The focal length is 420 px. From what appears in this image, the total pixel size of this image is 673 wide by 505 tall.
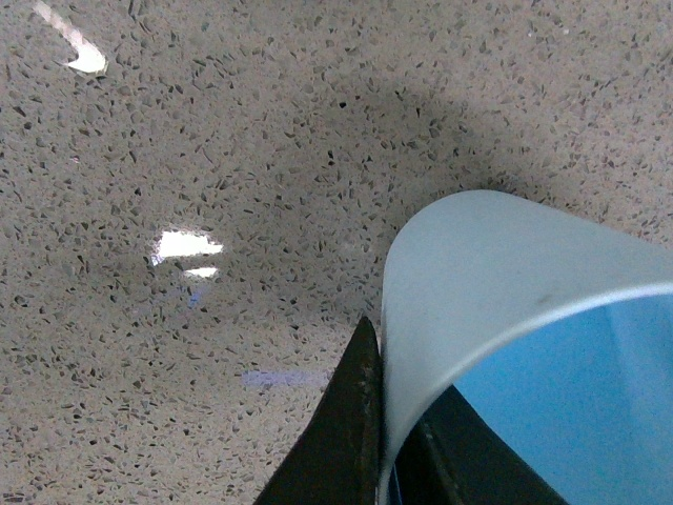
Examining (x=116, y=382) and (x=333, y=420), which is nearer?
(x=333, y=420)

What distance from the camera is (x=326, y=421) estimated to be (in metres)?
0.066

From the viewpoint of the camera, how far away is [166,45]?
11.4 centimetres

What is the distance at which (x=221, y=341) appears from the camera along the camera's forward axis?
0.457 ft

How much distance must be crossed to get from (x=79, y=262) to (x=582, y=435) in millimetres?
154

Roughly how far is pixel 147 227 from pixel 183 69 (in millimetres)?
47

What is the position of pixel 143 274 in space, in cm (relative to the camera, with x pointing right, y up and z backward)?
(-5.9, -0.5, -12.9)

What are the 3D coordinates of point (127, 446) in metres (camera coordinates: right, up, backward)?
(-0.072, -0.065, -0.145)

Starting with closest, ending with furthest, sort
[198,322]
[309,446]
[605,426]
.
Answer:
[309,446] < [605,426] < [198,322]

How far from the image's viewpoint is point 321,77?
123 millimetres

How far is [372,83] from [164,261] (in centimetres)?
8.4

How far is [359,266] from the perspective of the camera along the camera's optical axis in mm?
140

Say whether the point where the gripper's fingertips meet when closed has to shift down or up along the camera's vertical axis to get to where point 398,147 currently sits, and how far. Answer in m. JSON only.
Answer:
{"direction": "up", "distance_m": 0.053}

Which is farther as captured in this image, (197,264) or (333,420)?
(197,264)

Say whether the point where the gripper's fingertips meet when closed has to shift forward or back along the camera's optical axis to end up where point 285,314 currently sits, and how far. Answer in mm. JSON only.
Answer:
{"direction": "forward", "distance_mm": 39}

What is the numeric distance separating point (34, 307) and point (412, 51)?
5.48 inches

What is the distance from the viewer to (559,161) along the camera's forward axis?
13.9 centimetres

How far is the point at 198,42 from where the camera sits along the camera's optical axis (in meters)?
0.115

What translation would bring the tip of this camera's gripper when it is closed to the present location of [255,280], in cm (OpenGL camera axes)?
(-3.6, 1.1, -3.4)

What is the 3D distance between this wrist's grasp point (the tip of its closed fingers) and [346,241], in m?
0.043

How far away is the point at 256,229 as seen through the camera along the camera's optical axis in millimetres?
131

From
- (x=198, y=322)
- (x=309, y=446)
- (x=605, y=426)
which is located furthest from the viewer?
(x=198, y=322)

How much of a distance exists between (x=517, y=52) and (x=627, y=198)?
0.215 feet

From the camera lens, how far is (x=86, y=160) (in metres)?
0.118

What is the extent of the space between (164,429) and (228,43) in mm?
126

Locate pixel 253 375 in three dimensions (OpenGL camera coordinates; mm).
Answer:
(-28, -40, -144)

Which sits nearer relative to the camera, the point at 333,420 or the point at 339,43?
the point at 333,420
